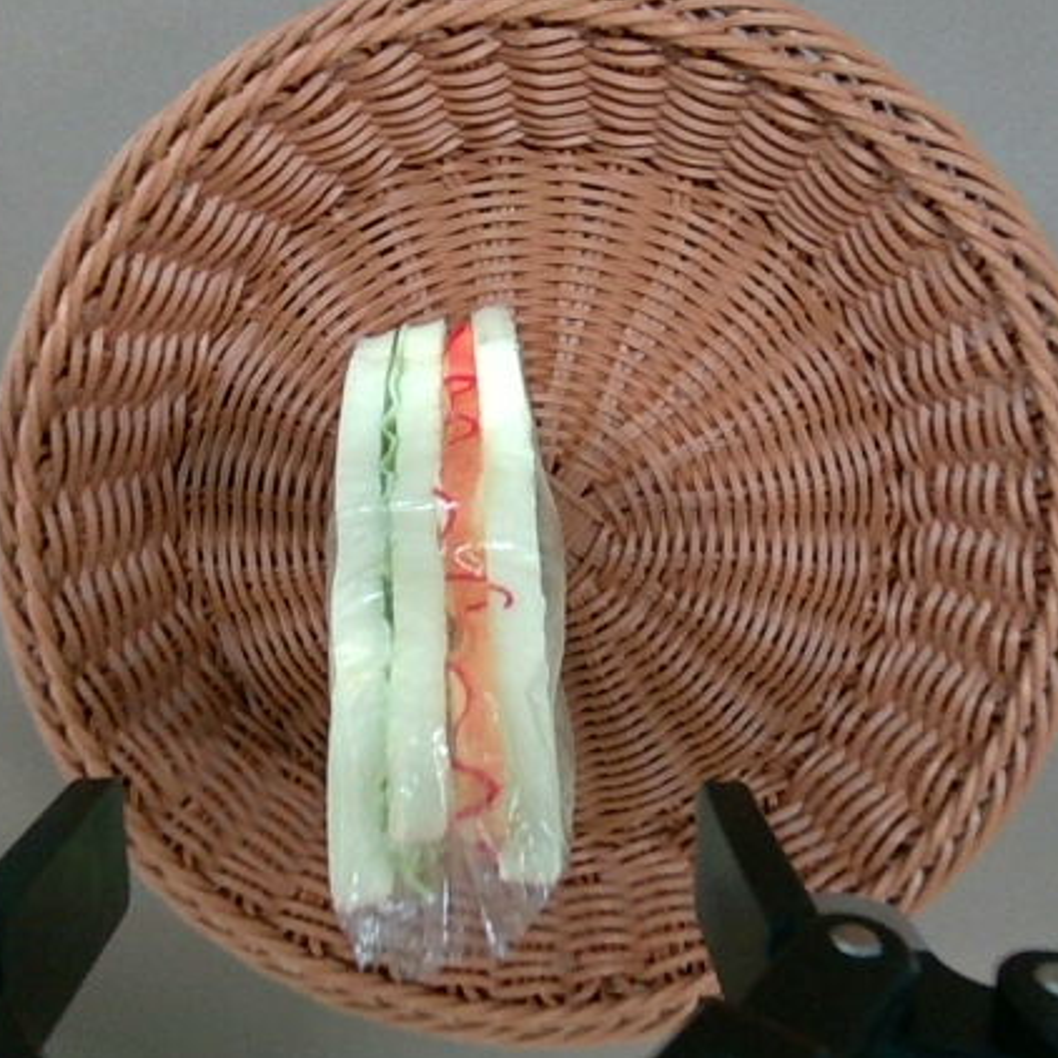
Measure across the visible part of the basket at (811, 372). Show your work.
Actual span ≈ 29.0 cm
Opposite edges: (44, 733), (1046, 253)
Span in the image = √((1046 - 44)² + (733 - 253)²) = 1111 px
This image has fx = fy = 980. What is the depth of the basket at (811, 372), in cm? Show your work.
Distance = focal length · actual span / span in the image = 980 · 29.0 / 1111 = 25.6 cm
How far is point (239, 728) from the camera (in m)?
0.309
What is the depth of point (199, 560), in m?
0.302
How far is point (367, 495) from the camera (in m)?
0.232
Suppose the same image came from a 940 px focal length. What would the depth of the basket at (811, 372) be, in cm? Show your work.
Distance = focal length · actual span / span in the image = 940 · 29.0 / 1111 = 24.5 cm
